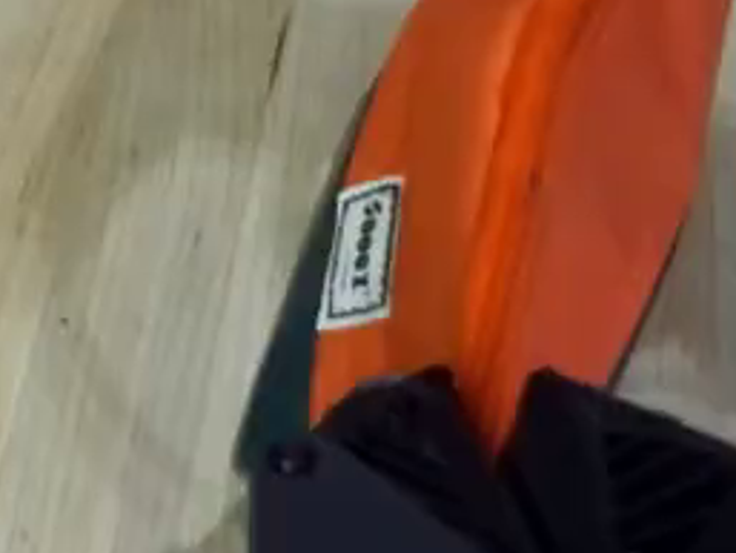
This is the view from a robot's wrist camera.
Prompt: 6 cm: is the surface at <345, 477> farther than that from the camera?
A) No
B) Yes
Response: B) Yes

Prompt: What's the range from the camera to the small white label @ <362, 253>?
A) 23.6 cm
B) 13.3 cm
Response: A) 23.6 cm

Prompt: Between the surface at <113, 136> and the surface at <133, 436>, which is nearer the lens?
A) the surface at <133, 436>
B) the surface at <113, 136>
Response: A) the surface at <133, 436>

